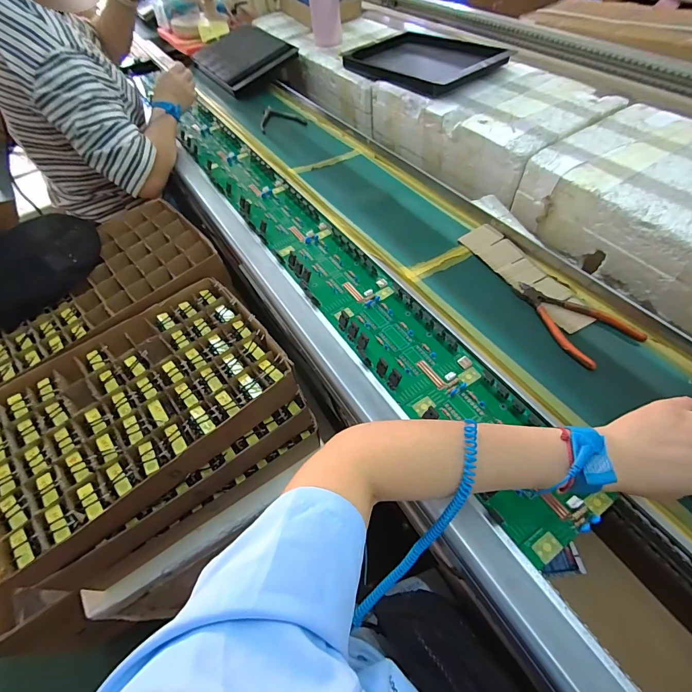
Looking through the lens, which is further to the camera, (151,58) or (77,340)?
(151,58)

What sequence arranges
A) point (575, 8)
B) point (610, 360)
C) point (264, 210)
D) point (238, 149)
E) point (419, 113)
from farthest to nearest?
point (575, 8), point (238, 149), point (419, 113), point (264, 210), point (610, 360)

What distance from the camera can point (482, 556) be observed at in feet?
1.112

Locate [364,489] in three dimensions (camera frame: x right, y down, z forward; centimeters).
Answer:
(1.4, 10.6, 27.0)

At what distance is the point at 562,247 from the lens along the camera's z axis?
0.655 meters

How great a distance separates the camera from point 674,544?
343 millimetres

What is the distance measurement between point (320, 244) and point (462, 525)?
1.567 ft

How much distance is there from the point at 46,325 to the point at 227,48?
1122 mm

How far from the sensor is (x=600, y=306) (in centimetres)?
50.5

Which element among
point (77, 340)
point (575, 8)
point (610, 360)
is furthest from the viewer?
point (575, 8)

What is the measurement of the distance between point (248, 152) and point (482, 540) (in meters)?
0.893

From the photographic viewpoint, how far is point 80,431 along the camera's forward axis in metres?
0.489

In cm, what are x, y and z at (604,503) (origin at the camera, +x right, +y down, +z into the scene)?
(25.9, 15.8, 36.6)

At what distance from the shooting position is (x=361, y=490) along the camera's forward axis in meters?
0.268

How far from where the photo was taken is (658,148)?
0.602m

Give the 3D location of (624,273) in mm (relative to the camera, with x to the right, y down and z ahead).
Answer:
(441, -115, 578)

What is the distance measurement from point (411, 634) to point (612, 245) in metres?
0.611

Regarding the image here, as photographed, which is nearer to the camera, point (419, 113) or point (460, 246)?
point (460, 246)

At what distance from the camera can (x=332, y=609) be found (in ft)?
0.653

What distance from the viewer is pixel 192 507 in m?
0.547

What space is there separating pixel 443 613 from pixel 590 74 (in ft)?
4.638

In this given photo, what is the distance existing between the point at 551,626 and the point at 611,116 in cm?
82.7

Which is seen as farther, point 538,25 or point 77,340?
point 538,25
